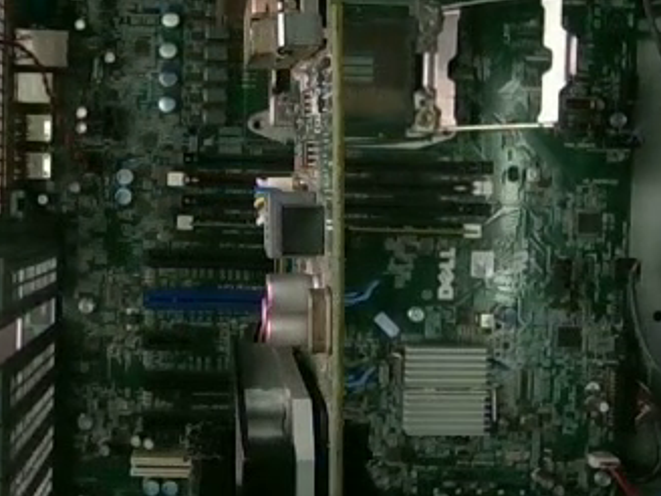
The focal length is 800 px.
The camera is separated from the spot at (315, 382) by 0.138 meters.
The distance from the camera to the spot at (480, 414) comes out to 0.413 meters.
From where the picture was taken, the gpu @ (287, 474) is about 0.119 meters away.
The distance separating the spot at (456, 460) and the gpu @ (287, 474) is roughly 0.315 meters.
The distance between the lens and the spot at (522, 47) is 0.409 meters.
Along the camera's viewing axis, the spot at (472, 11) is 0.405 meters out.
